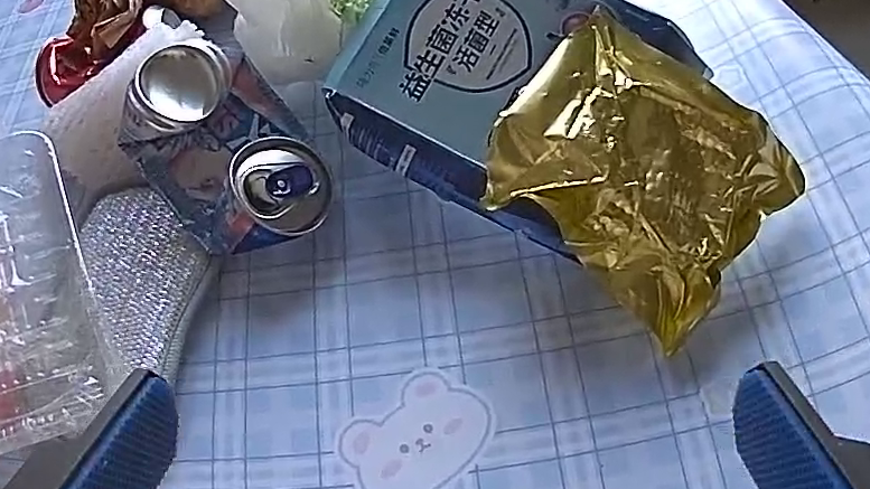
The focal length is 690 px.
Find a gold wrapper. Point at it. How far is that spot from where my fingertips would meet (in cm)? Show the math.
Where the fingertips would meet: at (456, 364), depth ≈ 12.9 cm
Gold wrapper: at (656, 174), depth ≈ 29.5 cm
Forward = object depth − fingertip depth = 29.5 − 12.9 = 16.6 cm
Right of the fingertips ≈ 9.0 cm
Down from the fingertips ≈ -3.7 cm
Straight-line distance = √(forward² + right² + down²) = √(16.6² + 9.0² + (-3.7)²) = 19.2 cm
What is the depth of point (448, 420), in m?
0.287
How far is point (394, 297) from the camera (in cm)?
32.8
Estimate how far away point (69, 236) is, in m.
0.329
